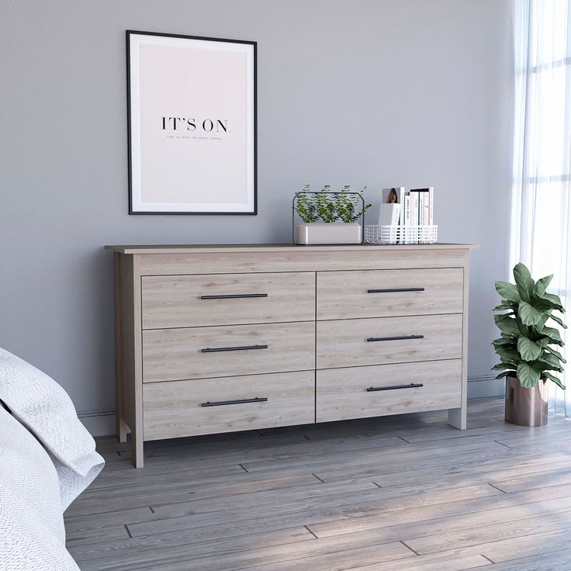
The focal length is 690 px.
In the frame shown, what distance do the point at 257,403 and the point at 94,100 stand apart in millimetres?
1481

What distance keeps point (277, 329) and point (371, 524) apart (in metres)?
0.92

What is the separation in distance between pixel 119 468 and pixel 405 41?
2.46 metres

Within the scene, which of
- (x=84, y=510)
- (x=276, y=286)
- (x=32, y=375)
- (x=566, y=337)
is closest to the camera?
(x=32, y=375)

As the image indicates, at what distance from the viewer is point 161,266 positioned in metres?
2.63

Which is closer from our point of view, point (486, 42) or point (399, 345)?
point (399, 345)

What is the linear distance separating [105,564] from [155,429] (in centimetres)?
79

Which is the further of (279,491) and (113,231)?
(113,231)

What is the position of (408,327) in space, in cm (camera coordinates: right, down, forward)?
(55, 18, 304)

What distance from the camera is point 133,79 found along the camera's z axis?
3012 mm

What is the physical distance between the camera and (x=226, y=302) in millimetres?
2740

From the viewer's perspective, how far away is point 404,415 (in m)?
3.46

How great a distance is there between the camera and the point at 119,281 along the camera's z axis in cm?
296

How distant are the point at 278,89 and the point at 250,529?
6.67 ft

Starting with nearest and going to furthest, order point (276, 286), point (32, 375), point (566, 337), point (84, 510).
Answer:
point (32, 375) → point (84, 510) → point (276, 286) → point (566, 337)

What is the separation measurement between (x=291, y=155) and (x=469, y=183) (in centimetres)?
103

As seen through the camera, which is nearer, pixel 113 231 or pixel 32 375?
pixel 32 375

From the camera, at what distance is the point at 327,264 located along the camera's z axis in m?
2.87

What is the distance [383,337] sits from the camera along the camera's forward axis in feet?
9.84

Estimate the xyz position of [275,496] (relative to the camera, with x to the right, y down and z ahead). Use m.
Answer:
(-0.04, 0.74, 2.42)

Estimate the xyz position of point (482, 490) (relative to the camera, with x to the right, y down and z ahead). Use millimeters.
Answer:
(708, 739, 2469)

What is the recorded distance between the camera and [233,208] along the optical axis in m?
3.23

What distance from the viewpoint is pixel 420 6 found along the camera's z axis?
3494 millimetres
